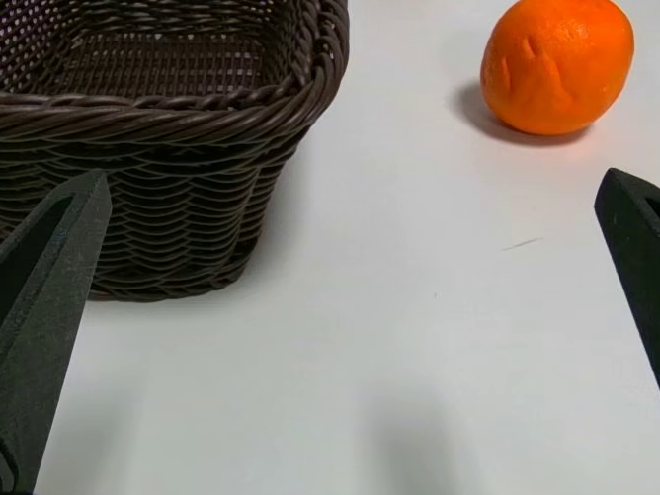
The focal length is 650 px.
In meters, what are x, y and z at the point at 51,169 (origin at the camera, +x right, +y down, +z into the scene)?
(-0.092, -0.026, 0.207)

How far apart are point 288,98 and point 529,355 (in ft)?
0.45

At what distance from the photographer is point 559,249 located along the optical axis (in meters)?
0.30

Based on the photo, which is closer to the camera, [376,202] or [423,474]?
[423,474]

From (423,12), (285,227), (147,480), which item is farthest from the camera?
(423,12)

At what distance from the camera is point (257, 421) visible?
229mm

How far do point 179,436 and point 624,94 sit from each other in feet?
1.16

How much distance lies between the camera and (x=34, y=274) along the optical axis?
98mm

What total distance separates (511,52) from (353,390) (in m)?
0.21

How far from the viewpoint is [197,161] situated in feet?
0.67

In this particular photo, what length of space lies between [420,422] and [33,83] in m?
0.31

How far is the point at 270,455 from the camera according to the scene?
219 mm

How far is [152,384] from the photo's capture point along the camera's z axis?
0.782 feet

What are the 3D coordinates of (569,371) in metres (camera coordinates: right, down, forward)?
(0.090, 0.047, 0.251)

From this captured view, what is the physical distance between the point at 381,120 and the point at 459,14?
186 mm

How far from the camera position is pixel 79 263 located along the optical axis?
11.4cm

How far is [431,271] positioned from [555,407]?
0.258 feet

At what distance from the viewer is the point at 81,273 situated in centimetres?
11.6

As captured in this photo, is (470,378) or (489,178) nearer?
(470,378)

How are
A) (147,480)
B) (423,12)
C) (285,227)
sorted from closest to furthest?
(147,480) → (285,227) → (423,12)

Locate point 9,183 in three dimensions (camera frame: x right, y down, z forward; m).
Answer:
(-0.109, -0.022, 0.212)

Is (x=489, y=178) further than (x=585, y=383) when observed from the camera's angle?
Yes

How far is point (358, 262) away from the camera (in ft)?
0.96
